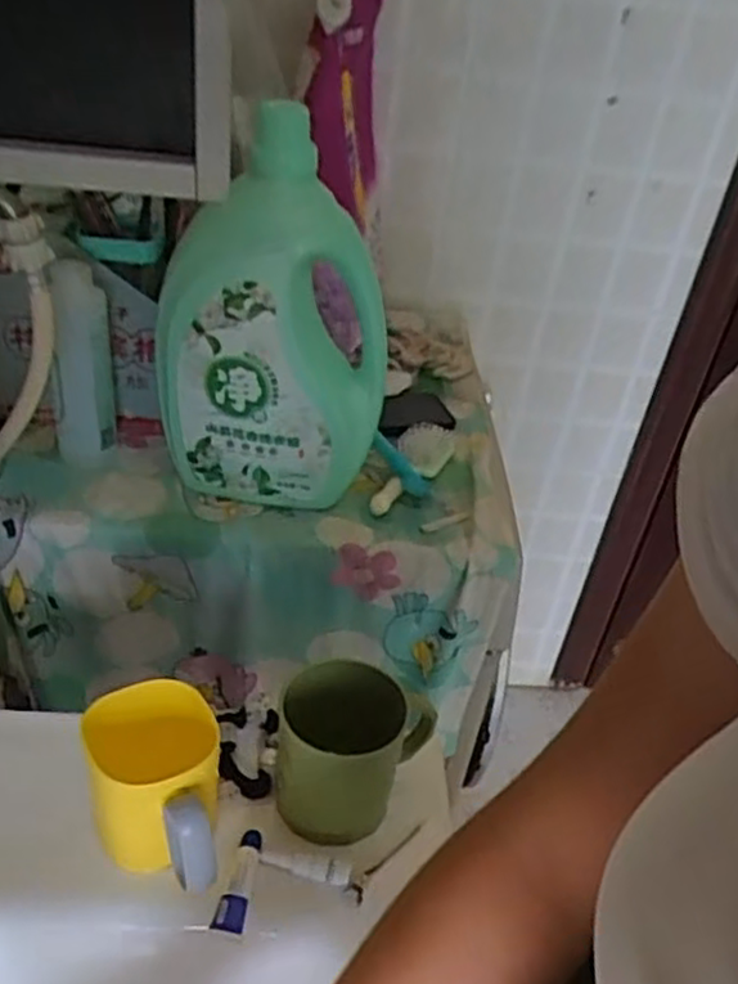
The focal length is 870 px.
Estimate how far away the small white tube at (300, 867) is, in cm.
58.8
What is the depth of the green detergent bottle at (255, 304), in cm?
83.5
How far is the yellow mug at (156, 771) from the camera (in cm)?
56.2
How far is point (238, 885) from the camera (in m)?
0.565
